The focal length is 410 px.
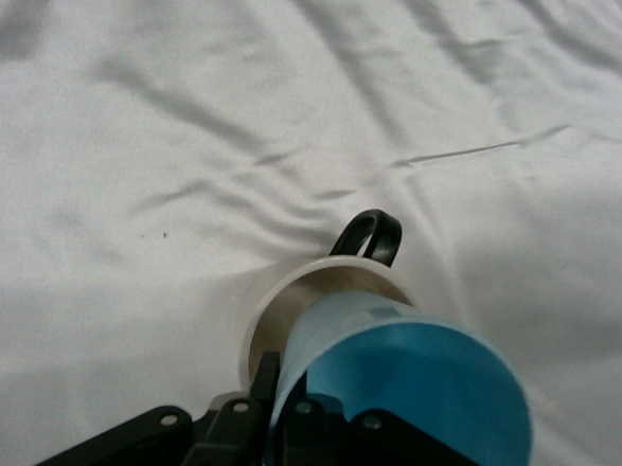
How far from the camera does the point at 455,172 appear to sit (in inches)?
11.89

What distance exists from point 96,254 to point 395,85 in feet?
0.746

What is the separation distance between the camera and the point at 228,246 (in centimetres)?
26.1

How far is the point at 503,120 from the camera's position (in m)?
0.313

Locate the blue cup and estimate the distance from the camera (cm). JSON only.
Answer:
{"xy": [411, 393], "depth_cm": 18.6}

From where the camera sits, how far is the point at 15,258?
9.13 inches

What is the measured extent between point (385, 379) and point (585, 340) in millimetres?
227

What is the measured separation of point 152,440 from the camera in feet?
0.333

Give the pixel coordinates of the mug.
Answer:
[273, 298]

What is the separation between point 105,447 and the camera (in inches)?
3.86

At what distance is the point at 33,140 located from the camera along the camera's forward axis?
235 mm

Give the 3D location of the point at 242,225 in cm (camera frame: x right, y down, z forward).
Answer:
(-4.4, -0.5, 26.4)

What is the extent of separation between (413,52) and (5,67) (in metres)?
0.260

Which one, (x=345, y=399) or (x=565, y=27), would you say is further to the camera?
(x=565, y=27)

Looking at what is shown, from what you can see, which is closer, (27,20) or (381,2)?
(27,20)

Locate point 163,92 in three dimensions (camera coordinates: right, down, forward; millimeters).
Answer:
(-92, -87, 253)

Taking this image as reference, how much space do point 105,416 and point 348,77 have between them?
266mm

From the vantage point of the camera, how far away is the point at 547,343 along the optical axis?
31.8cm

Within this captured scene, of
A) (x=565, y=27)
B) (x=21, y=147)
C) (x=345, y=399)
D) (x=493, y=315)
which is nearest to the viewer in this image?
(x=345, y=399)
